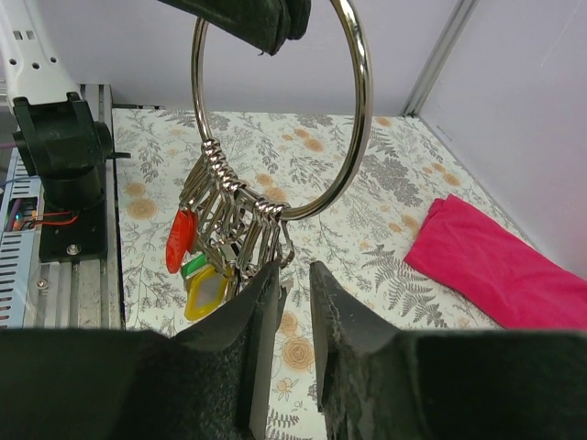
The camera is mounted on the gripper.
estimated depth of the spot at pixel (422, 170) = 75 centimetres
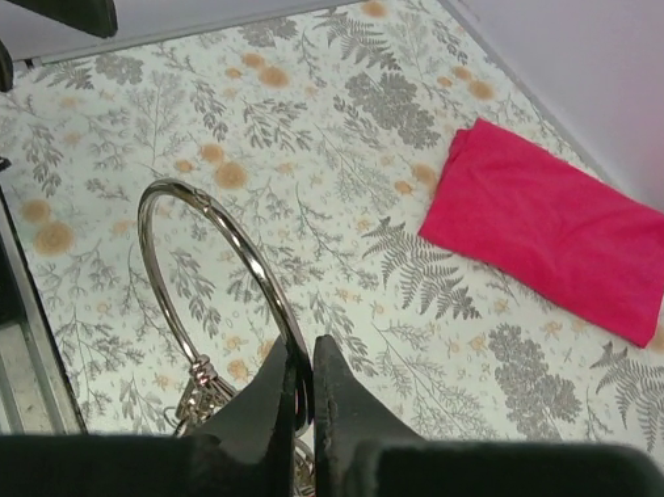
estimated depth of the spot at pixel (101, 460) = 3 centimetres
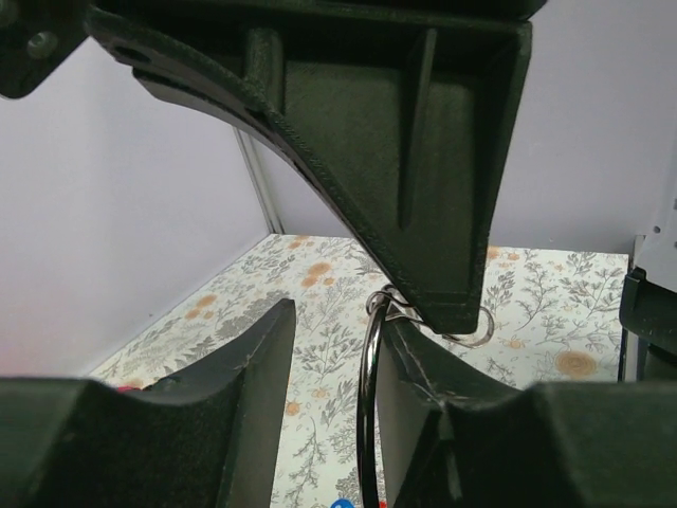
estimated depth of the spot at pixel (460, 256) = 11 centimetres
